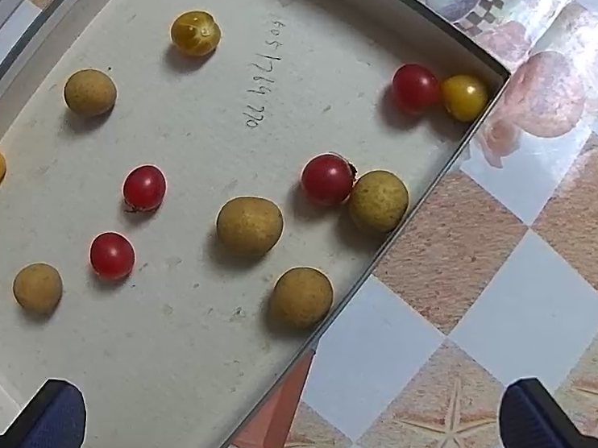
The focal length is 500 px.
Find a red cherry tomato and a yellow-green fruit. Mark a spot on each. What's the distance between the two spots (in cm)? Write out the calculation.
Red cherry tomato: at (143, 186), depth: about 21.8 cm
Yellow-green fruit: at (376, 205), depth: about 20.1 cm
Offset in the image plane: about 10.3 cm
Depth offset = 21.8 - 20.1 = 1.7 cm
Straight-line distance = sqrt(offset in the image plane^2 + depth offset^2) = sqrt(10.3^2 + 1.7^2) = 10.4 cm
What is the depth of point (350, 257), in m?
0.23
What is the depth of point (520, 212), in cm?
22.0
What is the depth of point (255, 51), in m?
0.23
